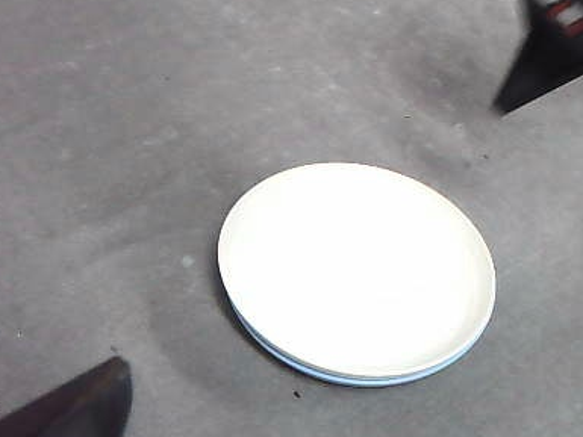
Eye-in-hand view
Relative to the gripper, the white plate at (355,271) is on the left.
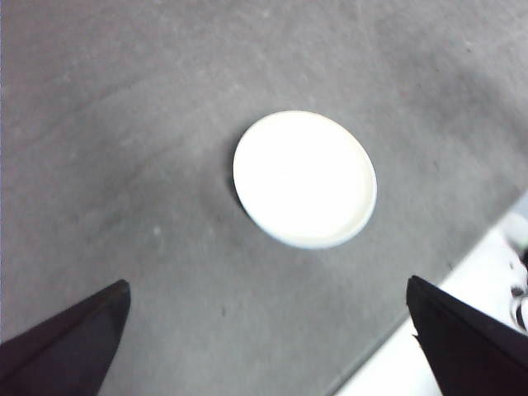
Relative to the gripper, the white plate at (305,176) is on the right.
